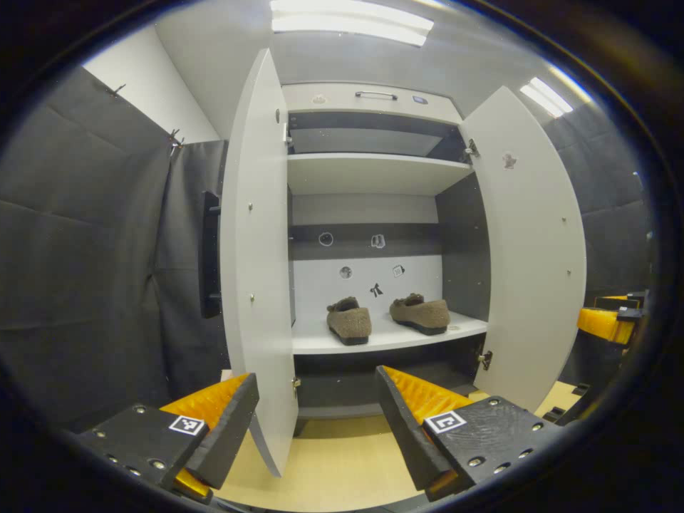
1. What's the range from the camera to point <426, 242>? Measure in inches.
31.9
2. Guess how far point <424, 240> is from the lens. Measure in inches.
31.9
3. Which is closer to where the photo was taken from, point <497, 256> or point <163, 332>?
point <497, 256>
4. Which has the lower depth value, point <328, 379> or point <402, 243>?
point <328, 379>
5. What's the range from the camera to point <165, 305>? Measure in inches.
35.5
